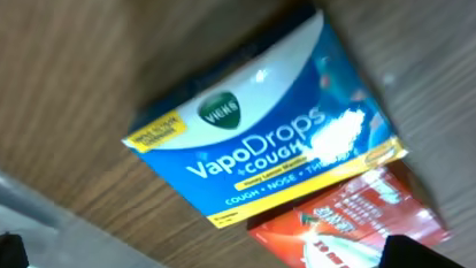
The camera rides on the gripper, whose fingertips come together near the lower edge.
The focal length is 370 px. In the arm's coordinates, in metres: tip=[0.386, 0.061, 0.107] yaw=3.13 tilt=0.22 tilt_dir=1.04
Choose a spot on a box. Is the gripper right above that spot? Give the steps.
Box: at (271, 127)
Going straight down, the gripper lands at: (220, 88)
Offset right in the picture ≈ 0.024 m
Offset up in the picture ≈ -0.017 m
Picture right, in the arm's axes = (cos(yaw), sin(yaw)) = (cos(3.13), sin(3.13)) = (-1.000, 0.012)
Picture up, in the arm's axes = (-sin(yaw), cos(yaw)) = (-0.012, -1.000)
Move = offset right × picture right + offset up × picture up = 0.024 × (-1.000, 0.012) + (-0.017) × (-0.012, -1.000) = (-0.024, 0.017) m
New position = tip + move = (0.386, 0.061) + (-0.024, 0.017) = (0.362, 0.078) m
Distance to move = √((-0.024)² + 0.017²) = 0.029 m
Lined up (within 0.02 m)? 0.029 ≥ 0.02, so no
